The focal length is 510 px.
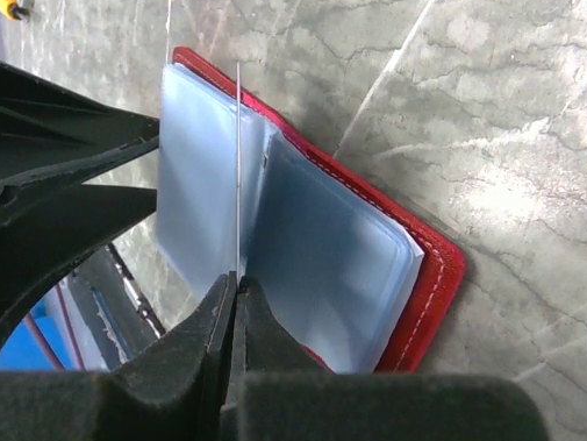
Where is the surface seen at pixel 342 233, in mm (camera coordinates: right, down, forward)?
(13, 4, 143)

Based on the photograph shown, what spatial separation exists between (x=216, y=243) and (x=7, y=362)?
19.51 inches

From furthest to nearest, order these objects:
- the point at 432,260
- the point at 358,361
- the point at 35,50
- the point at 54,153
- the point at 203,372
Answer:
1. the point at 35,50
2. the point at 54,153
3. the point at 358,361
4. the point at 432,260
5. the point at 203,372

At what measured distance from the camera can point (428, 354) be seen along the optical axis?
0.444ft

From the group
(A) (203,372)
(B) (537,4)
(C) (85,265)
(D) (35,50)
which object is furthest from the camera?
(D) (35,50)

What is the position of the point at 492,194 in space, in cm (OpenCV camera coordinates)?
(4.3, -0.6, 11.3)

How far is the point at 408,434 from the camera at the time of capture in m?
0.031

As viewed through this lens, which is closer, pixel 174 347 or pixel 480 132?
pixel 174 347

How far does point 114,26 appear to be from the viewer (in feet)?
0.926

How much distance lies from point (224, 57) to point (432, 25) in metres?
0.096

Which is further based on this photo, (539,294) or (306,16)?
(306,16)

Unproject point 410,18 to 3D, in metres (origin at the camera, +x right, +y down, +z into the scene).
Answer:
(0.028, -0.048, 0.122)

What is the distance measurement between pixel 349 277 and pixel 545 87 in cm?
6.8

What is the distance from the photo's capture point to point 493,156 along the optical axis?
11.1 centimetres

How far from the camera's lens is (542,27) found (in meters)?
0.099

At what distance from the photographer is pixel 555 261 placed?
104mm

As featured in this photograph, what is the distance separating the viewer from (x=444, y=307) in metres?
0.125

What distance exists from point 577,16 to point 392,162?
52 millimetres

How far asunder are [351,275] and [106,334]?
1.029ft

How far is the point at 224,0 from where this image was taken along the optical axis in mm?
185

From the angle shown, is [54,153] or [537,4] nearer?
[537,4]

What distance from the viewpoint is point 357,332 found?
0.145 meters
